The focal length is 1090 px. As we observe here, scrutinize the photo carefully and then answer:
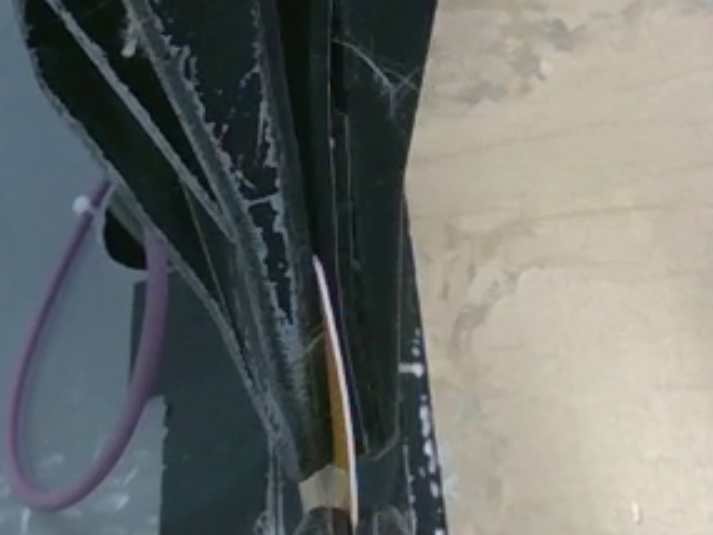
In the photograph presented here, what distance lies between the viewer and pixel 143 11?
4.80 inches

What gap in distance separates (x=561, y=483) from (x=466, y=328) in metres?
0.079

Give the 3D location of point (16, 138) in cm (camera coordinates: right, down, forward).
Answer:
(-18.5, -6.8, 60.7)

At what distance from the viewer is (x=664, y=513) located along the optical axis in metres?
0.333

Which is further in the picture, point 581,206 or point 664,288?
point 581,206

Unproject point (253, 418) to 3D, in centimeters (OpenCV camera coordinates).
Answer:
(-3.9, 5.9, 41.6)

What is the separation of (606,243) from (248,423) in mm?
151

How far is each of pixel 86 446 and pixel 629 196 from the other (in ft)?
0.783

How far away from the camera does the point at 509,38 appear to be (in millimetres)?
499

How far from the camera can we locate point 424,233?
44.8cm

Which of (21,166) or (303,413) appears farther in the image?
(21,166)

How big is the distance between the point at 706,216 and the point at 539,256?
0.204ft

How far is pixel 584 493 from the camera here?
34.9 centimetres

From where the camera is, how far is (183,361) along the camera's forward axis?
0.451m

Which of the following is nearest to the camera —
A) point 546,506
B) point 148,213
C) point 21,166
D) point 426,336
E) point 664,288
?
point 148,213

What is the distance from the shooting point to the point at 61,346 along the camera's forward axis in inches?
19.25

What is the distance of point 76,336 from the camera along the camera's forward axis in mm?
489

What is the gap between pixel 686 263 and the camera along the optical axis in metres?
0.386

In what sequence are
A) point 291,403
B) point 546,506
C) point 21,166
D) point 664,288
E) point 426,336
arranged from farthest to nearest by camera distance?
point 21,166 > point 426,336 > point 664,288 > point 546,506 > point 291,403

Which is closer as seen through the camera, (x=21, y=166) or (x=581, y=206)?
(x=581, y=206)

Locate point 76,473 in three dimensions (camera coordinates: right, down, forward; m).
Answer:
(-0.115, 0.085, 0.439)

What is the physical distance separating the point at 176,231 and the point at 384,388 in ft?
0.134

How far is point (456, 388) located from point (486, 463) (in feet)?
0.113
